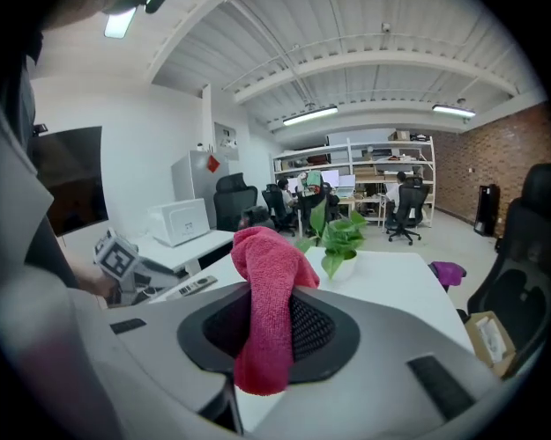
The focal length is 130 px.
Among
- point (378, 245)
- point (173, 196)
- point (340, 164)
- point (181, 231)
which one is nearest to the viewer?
point (181, 231)

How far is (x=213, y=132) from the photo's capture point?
1.641 m

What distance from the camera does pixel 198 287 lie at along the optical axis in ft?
1.169

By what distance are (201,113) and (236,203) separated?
175.0 centimetres

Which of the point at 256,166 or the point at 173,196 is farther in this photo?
the point at 256,166

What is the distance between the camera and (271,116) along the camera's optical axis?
2843 millimetres

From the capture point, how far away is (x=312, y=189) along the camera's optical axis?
1686mm

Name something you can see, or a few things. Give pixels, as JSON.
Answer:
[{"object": "cloth", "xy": [265, 312]}]

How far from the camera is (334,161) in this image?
15.042 ft

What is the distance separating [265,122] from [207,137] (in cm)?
217.8

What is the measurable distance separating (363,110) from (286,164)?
2.356m

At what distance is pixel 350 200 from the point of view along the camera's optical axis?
6.555ft

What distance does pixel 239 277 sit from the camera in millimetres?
429

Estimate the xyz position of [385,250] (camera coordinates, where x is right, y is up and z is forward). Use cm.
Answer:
(168.2, -46.9, 167.6)

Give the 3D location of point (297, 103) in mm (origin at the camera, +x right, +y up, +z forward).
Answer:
(501, 2579, 2345)

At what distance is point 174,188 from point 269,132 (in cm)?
296.3

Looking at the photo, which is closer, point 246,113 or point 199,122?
point 199,122

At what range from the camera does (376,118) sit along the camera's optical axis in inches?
91.23
